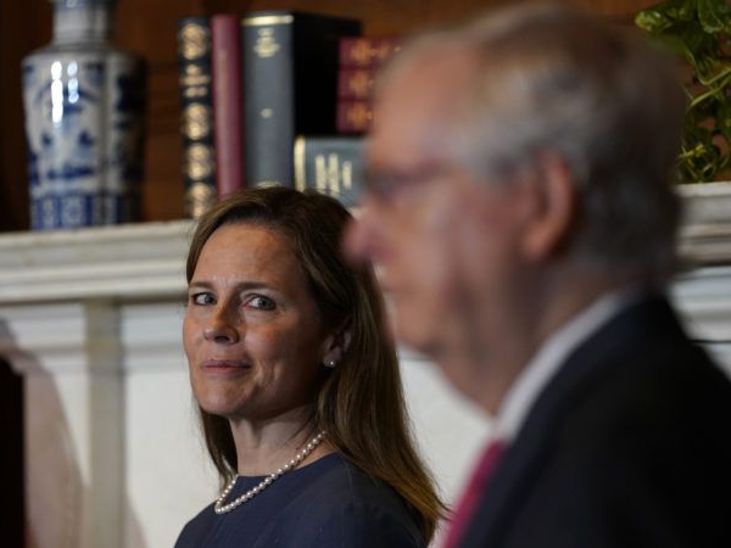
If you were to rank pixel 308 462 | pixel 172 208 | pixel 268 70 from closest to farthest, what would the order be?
pixel 308 462, pixel 268 70, pixel 172 208

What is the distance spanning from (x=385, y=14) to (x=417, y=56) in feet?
13.8

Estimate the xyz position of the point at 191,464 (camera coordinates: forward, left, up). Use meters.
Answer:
(5.75, 0.29, -0.32)

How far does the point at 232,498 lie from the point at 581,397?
2.46m

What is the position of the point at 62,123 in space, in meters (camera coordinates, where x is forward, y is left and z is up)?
(5.50, 0.49, 0.24)

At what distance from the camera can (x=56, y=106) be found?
551 centimetres

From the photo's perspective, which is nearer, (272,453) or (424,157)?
(424,157)

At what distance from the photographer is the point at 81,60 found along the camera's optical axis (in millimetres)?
5487

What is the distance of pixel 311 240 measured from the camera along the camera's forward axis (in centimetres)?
411

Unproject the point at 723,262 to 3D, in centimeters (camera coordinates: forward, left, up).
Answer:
(457, -48, 2)

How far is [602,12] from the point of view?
18.9 feet

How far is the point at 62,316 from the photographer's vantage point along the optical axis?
5799 mm

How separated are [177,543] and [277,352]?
1.43 ft

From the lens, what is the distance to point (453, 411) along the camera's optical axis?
208 inches

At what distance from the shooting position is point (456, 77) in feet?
5.99

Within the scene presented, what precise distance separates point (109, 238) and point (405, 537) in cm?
176

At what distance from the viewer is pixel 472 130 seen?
5.87 ft

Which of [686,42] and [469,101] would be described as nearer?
[469,101]

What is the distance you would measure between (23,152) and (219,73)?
134cm

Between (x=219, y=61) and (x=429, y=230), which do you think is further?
(x=219, y=61)

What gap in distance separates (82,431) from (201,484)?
0.24m

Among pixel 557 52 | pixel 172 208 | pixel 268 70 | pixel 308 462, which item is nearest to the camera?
pixel 557 52

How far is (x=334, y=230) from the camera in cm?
414
